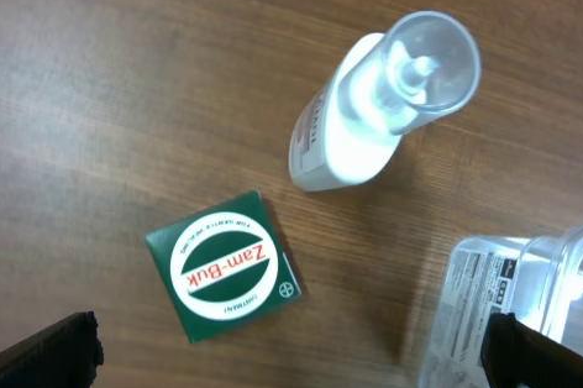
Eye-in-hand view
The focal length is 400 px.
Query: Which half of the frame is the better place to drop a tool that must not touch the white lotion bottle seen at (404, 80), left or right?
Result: left
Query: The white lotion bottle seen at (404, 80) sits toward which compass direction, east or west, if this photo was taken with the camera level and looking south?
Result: west
